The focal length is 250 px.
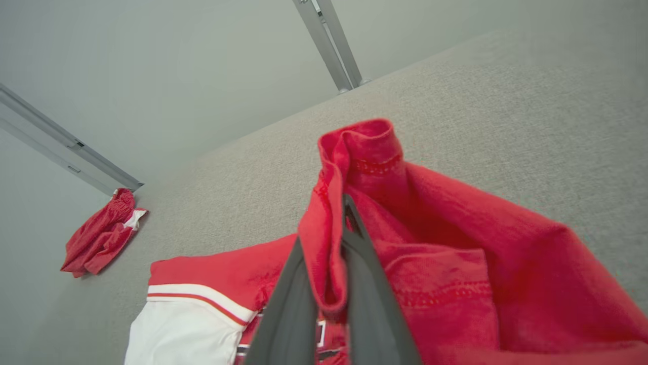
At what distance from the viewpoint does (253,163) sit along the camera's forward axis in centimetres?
38.8

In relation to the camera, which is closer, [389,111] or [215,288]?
[215,288]

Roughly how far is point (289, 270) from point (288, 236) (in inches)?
6.99

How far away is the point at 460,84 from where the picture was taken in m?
0.29

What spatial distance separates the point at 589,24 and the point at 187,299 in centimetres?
53.0

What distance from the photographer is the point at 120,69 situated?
70.8cm

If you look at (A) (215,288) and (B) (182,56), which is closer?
(A) (215,288)

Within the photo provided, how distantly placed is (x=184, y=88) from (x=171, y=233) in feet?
1.82

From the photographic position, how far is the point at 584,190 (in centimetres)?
16.3

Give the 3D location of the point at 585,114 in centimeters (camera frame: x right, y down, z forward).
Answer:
(21.4, -5.5, 19.5)

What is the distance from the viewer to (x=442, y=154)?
0.23 m

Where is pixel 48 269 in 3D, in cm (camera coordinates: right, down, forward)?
(-83.2, 26.5, 71.0)

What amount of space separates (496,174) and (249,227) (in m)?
0.25

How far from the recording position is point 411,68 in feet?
1.23

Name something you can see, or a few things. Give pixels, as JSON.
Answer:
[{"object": "garment", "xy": [455, 254]}]

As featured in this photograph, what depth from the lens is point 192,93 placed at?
75.5cm

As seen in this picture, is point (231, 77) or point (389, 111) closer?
point (389, 111)

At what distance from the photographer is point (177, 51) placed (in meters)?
0.66
